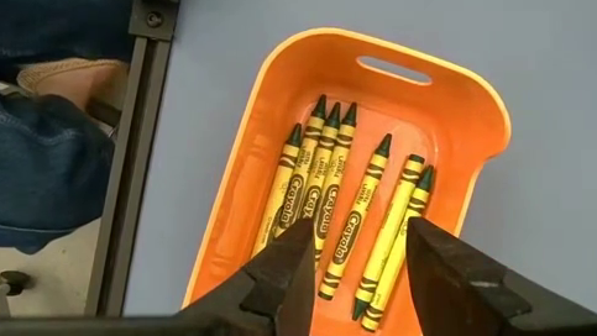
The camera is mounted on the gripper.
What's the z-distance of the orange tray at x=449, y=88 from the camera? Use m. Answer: 0.171
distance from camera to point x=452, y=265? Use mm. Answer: 74
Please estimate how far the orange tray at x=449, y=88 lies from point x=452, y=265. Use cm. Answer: 11.6
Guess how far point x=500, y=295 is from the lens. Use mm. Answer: 62
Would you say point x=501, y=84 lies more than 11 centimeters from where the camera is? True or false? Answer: True
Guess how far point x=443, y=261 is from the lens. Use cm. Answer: 7.8
